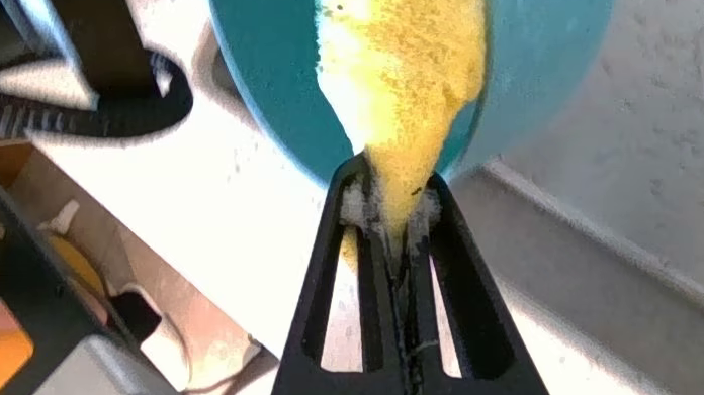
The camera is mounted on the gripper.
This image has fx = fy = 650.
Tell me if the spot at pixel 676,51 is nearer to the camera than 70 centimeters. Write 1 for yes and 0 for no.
1
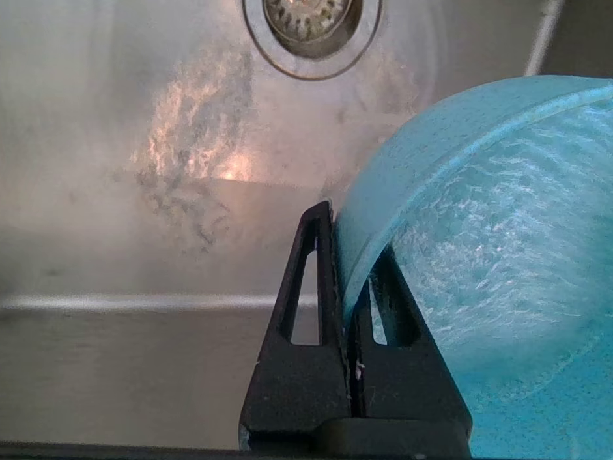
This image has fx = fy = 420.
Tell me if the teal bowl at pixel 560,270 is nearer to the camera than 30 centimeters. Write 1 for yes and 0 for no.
1
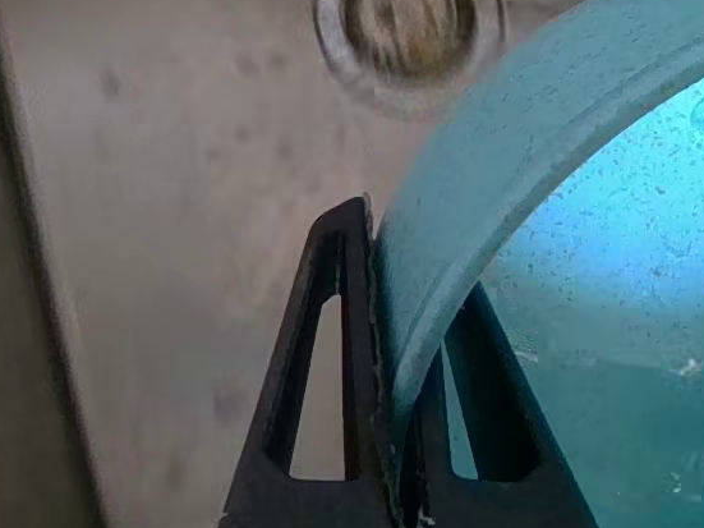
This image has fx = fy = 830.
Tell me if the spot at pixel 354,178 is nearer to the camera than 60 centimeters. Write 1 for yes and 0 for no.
1
